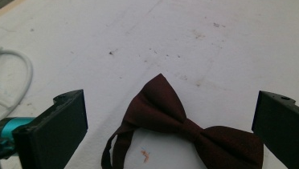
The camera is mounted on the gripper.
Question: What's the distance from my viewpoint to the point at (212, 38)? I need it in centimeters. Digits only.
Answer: 22.5

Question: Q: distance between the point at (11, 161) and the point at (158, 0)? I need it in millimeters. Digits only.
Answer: 283

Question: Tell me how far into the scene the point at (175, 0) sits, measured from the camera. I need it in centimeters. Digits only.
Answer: 27.6

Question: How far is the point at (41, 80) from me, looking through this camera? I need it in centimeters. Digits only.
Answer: 22.4

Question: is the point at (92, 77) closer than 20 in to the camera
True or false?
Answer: True

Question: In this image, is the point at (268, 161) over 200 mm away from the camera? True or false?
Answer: False

